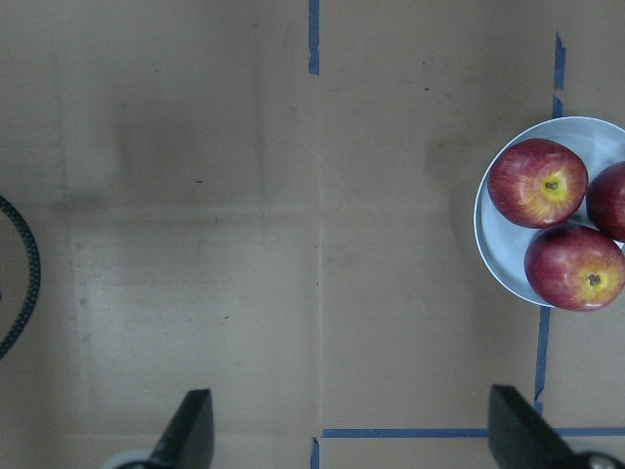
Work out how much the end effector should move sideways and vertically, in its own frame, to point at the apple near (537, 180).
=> right: 6.8 inches / up: 3.3 inches
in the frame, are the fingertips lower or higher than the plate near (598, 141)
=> lower
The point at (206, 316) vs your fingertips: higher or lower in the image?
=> higher
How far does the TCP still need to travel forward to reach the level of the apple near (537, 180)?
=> 8.9 inches
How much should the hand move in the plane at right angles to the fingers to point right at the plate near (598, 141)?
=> right: 10.3 inches / up: 4.8 inches
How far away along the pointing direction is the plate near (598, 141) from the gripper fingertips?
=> 11.3 inches
